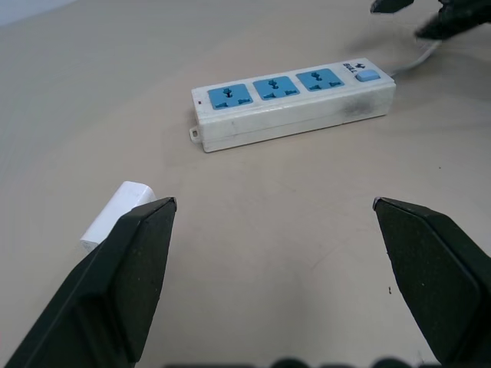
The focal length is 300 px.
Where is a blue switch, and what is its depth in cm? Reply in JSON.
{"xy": [365, 76], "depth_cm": 26.0}
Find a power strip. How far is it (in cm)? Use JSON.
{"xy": [251, 110], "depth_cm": 24.1}
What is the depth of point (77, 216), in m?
0.218
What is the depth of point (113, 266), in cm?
6.2
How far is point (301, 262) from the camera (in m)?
0.191
